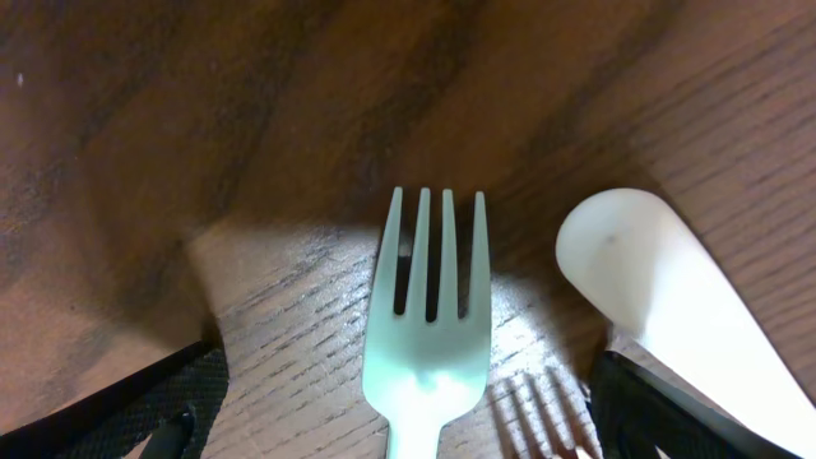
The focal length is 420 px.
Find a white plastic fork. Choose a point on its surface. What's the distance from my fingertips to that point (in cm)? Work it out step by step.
Where the fingertips would meet: at (403, 379), depth: about 9.5 cm
White plastic fork: at (426, 358), depth: about 8.0 cm
Ahead = object depth - fingertip depth = 8.0 - 9.5 = -1.5 cm
Right of the fingertips: about 0.5 cm
Down from the fingertips: about -0.9 cm
Total distance = sqrt(ahead^2 + right^2 + down^2) = sqrt((-1.5)^2 + 0.5^2 + (-0.9)^2) = 1.8 cm
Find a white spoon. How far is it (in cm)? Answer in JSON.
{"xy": [635, 262], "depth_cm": 7.8}
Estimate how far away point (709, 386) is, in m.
0.10
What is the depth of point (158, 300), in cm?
9.0
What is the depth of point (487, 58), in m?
0.07
